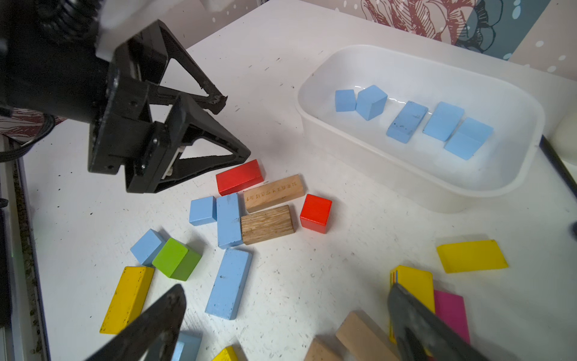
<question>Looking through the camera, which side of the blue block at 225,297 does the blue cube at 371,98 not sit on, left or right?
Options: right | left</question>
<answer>left</answer>
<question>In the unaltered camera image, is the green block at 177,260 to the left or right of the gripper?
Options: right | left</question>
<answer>left</answer>
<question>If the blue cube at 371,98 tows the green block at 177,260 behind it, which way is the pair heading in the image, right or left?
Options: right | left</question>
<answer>right</answer>
